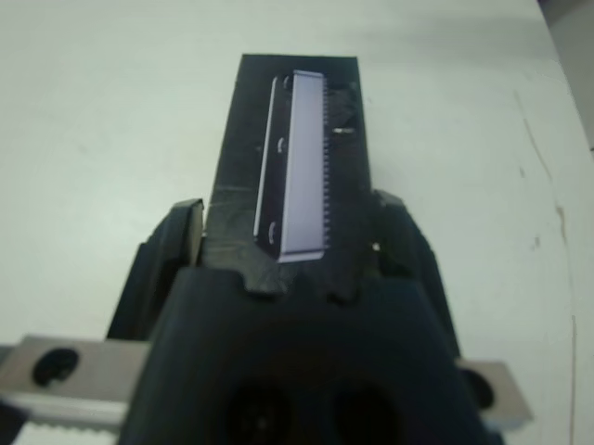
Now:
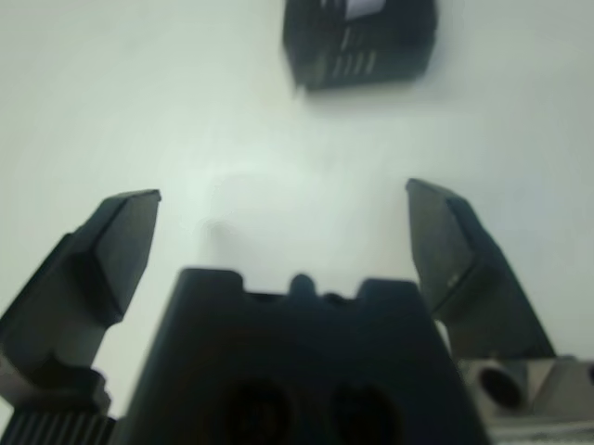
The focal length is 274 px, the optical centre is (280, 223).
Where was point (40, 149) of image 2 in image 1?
out of view
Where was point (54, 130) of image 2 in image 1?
out of view
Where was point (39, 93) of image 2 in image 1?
out of view
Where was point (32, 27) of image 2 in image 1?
out of view
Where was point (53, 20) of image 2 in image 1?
out of view
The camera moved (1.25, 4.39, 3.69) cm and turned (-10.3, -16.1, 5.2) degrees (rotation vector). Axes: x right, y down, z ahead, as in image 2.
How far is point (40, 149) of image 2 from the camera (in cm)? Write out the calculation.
In image 1: out of view, so can't triangulate
Depth by eye ≈ 49.3 cm
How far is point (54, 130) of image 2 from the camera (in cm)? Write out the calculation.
In image 1: out of view, so can't triangulate
Depth by eye ≈ 48.4 cm
